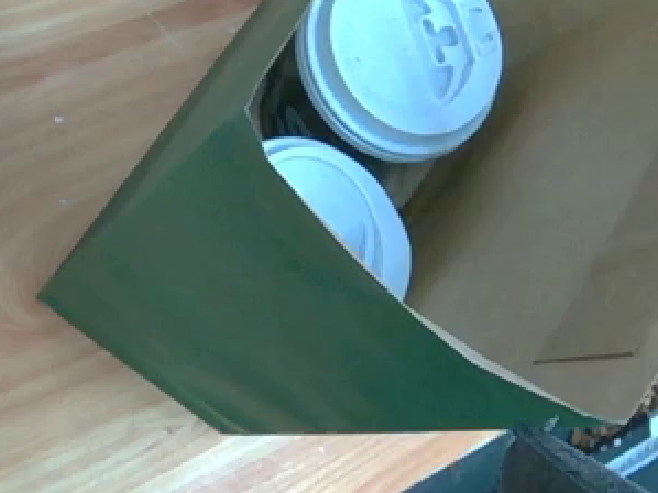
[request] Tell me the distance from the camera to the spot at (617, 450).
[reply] In this image, the depth of the spot at (617, 450) is roughly 54.5 centimetres.
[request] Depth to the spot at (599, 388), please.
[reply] The depth of the spot at (599, 388) is 22.8 centimetres.
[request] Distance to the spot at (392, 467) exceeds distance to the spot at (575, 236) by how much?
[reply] Relative to the camera, the spot at (392, 467) is deeper than the spot at (575, 236) by 19.1 centimetres.
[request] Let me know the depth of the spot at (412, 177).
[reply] From the lens, the spot at (412, 177) is about 45.5 centimetres away.
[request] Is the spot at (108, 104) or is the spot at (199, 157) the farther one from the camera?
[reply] Measured from the camera, the farther of the spot at (108, 104) and the spot at (199, 157) is the spot at (108, 104).
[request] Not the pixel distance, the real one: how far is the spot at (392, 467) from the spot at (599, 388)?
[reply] The Euclidean distance from the spot at (392, 467) to the spot at (599, 388) measures 27.1 centimetres.
